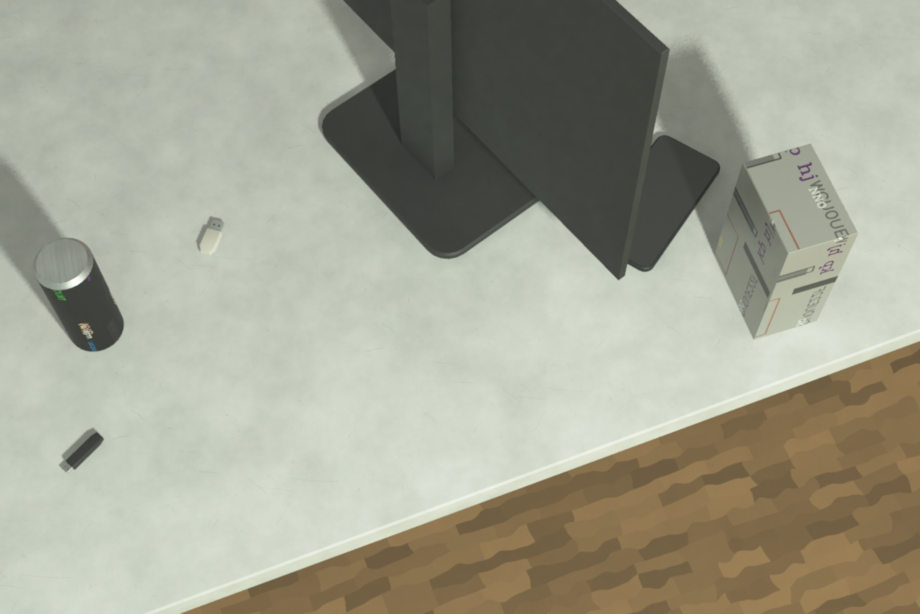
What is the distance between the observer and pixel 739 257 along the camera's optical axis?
132.0 cm

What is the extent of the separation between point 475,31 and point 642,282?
322mm

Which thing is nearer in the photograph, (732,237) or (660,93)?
(660,93)

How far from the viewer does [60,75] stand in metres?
1.502

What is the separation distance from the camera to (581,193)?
4.001 feet

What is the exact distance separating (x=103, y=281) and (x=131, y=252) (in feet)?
0.394

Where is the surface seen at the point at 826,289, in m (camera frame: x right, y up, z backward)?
(0.338, 0.016, -1.295)

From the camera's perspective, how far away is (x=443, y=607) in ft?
6.883

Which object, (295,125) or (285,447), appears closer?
(285,447)

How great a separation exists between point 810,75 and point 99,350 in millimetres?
789

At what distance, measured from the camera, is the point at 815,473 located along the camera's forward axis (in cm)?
219.2

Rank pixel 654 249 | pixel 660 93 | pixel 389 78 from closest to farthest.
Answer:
pixel 660 93
pixel 654 249
pixel 389 78

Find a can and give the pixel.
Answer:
(78, 294)

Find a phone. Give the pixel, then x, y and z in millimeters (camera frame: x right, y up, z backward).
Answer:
(668, 198), at (210, 110, -1414)

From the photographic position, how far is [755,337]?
1.343 meters

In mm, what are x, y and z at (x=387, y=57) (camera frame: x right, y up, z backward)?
(-79, 269, -1509)

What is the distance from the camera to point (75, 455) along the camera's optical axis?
1.289 metres

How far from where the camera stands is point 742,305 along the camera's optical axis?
1352 millimetres

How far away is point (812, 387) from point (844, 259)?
41.42 inches
